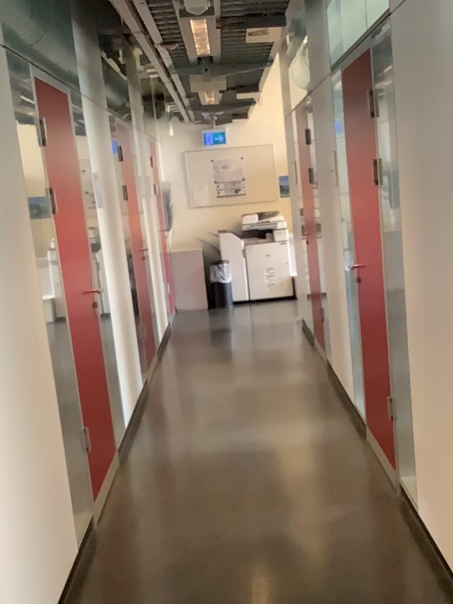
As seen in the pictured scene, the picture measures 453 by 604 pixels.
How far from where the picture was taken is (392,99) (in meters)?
3.38

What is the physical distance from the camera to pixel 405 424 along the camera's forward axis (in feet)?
13.1

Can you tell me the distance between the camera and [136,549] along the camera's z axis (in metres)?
4.12

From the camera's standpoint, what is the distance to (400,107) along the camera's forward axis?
3301 mm

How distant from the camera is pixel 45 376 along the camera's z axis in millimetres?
3820

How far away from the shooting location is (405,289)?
3657 millimetres

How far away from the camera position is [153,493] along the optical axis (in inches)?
192

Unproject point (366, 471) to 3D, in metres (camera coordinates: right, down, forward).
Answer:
(0.75, 0.91, 4.88)

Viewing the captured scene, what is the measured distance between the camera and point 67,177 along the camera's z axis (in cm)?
507

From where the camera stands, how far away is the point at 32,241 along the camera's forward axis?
3.85m
